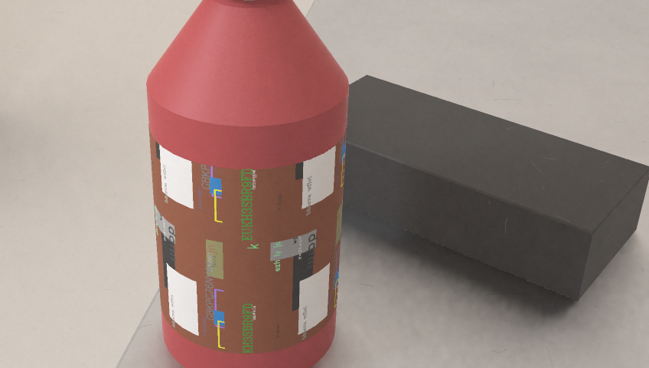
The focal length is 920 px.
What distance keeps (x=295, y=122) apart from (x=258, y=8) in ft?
0.123

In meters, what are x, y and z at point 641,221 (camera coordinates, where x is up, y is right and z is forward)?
(-0.018, 0.154, 0.448)

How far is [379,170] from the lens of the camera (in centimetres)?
42.7

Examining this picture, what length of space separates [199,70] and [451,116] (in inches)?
7.78

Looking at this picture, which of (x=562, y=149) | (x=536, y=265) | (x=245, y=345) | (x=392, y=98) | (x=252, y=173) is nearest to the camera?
(x=252, y=173)

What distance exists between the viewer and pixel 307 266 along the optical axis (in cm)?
32.3

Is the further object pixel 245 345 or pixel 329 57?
pixel 245 345

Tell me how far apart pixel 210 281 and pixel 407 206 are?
0.441 feet

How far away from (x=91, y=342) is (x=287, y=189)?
1228 millimetres

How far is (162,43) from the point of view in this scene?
2.508 m

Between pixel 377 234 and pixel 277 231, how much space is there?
128mm

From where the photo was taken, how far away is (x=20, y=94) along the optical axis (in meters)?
2.202

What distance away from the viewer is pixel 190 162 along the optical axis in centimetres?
29.7

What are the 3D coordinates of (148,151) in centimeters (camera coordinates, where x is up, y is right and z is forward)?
(7.0, -37.8, 198.7)

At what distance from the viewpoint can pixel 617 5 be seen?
2.353ft

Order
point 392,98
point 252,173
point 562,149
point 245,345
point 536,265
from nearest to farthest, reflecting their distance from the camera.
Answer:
point 252,173 → point 245,345 → point 536,265 → point 562,149 → point 392,98

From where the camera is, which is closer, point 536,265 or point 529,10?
point 536,265

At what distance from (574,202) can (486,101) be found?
0.578 ft

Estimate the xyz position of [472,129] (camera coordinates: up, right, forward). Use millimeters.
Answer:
(27, 72, 448)

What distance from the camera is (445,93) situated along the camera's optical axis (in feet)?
1.856

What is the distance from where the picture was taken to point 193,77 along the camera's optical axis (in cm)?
29.1

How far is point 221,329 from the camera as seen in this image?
0.328 meters

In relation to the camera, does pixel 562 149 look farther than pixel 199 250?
Yes
